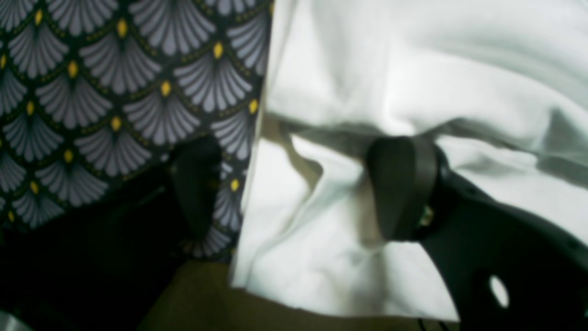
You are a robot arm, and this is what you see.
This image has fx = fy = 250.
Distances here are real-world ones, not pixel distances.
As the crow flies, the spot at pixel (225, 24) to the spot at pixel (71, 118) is 83 millimeters.
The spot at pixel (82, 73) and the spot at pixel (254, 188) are 90 millimeters apart.
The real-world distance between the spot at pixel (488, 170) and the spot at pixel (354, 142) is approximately 58 millimeters.
